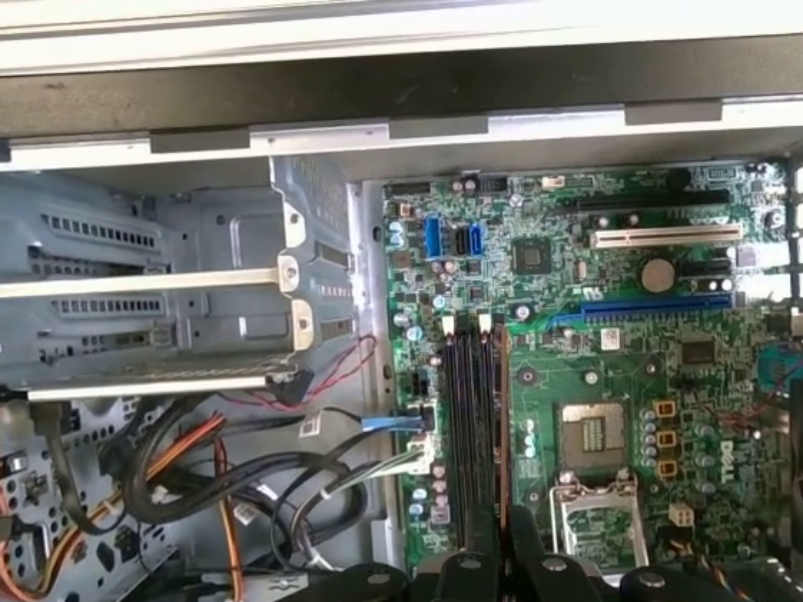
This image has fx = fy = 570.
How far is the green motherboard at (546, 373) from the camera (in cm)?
35.0
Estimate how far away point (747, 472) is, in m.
0.349
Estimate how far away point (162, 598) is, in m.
0.305
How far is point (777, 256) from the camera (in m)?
0.340
